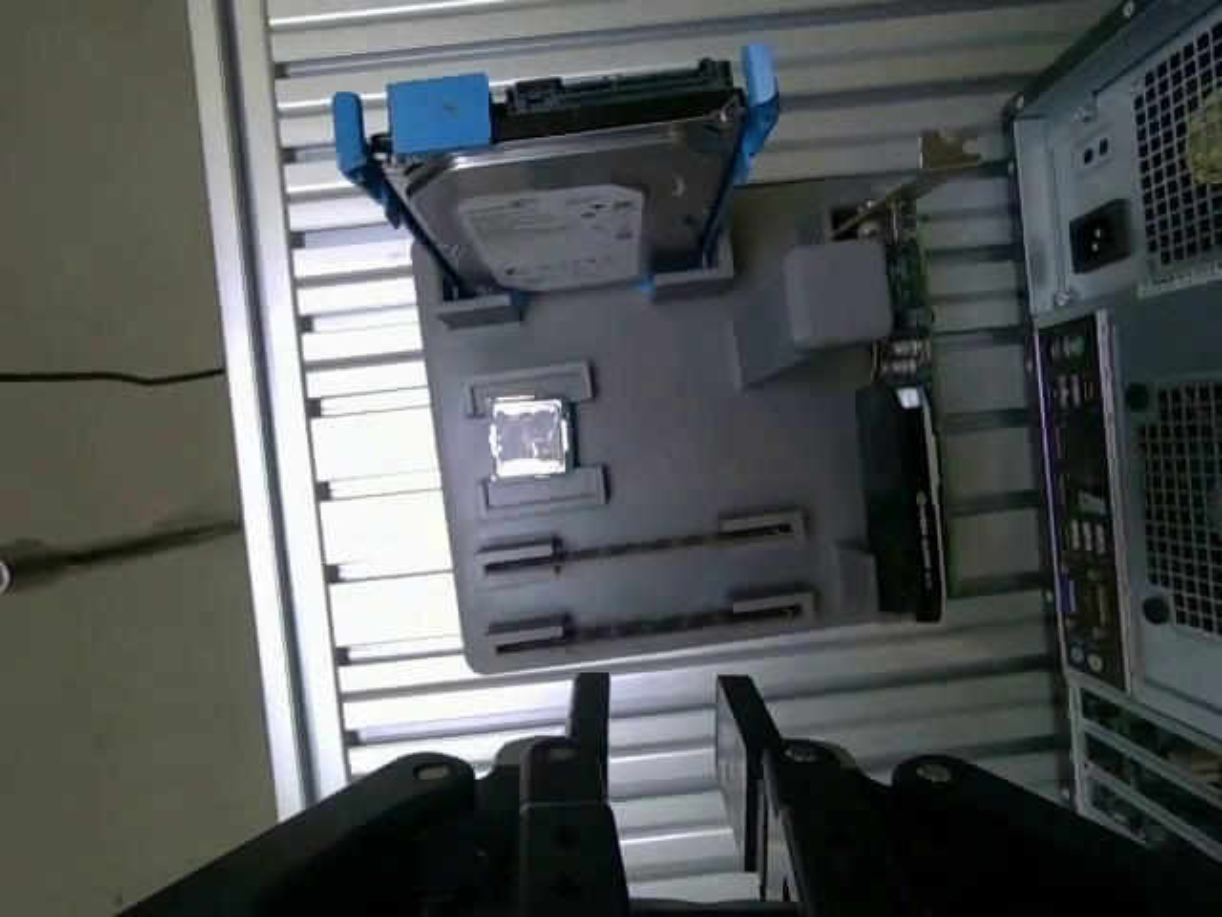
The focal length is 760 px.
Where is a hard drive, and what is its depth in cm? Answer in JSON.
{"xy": [564, 201], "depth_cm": 23.6}
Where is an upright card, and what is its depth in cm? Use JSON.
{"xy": [898, 497], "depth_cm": 28.8}
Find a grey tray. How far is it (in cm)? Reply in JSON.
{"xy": [669, 440], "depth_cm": 34.8}
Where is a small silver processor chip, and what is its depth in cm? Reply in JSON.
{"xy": [531, 436], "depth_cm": 33.7}
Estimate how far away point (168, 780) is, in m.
1.18
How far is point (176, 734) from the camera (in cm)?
117.6
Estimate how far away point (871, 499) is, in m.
0.32
